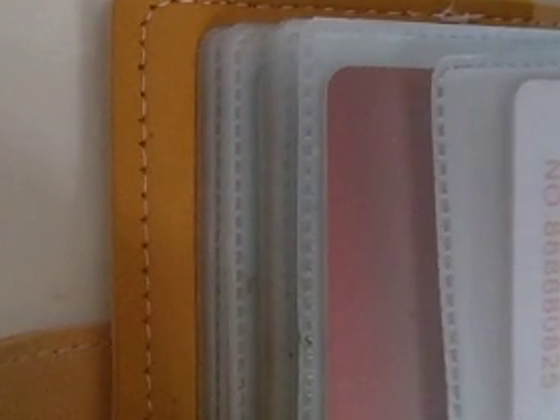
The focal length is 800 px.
**Question:** Camera distance of the surface at (340, 234)? Report lengths in inches. Format: JSON
**Answer:** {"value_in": 3.6}

**Question:** Camera-to-surface at (378, 330) range? Report lengths in inches. Format: JSON
**Answer:** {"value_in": 3.6}

**Question:** Any idea how far the surface at (404, 185) is from the surface at (432, 320)? Report lengths in inches. Format: JSON
**Answer:** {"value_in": 0.6}

